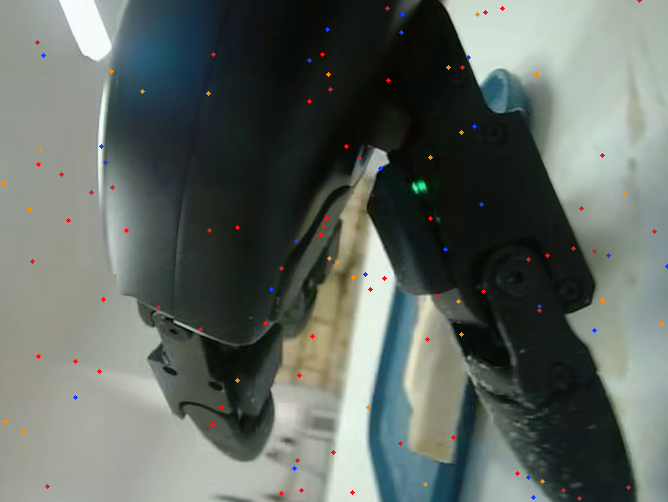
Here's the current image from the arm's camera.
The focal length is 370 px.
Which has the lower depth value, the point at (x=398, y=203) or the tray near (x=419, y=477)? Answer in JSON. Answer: {"estimate": "point at (x=398, y=203)"}
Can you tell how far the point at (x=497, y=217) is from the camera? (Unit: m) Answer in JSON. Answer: {"estimate_m": 0.070}
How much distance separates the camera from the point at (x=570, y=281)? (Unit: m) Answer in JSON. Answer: {"estimate_m": 0.069}
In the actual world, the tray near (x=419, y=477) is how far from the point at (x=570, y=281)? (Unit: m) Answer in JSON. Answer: {"estimate_m": 0.206}
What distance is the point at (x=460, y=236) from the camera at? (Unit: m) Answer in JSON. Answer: {"estimate_m": 0.071}
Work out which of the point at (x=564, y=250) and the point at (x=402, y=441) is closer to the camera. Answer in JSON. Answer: {"estimate": "point at (x=564, y=250)"}
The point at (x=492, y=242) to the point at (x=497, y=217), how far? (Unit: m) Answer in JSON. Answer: {"estimate_m": 0.005}
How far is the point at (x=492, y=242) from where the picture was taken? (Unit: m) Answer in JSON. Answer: {"estimate_m": 0.070}
